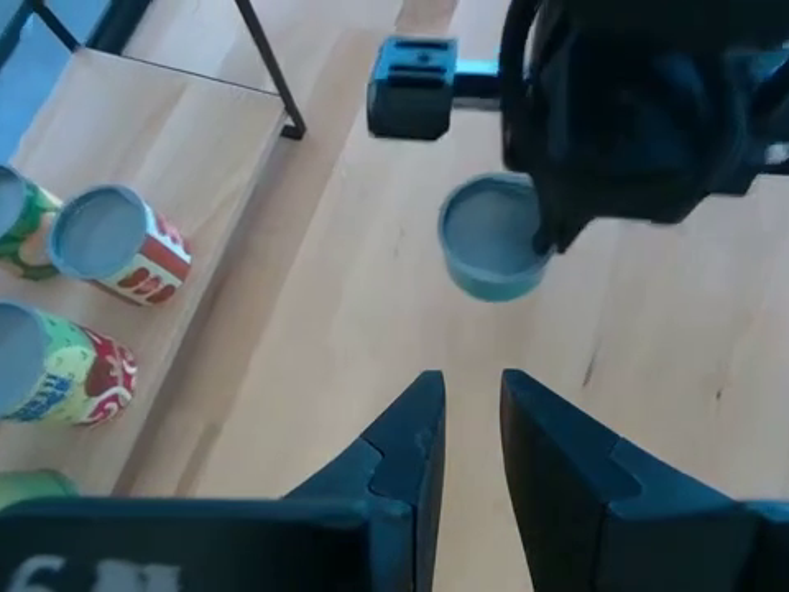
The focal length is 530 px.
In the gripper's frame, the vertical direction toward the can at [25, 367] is down.
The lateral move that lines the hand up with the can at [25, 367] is 221 millimeters left.
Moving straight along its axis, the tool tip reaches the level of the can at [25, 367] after 156 millimeters.
